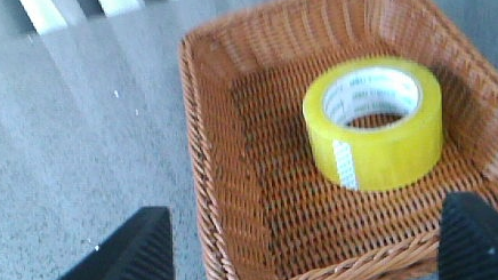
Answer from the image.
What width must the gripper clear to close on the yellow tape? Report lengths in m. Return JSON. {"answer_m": 0.103}
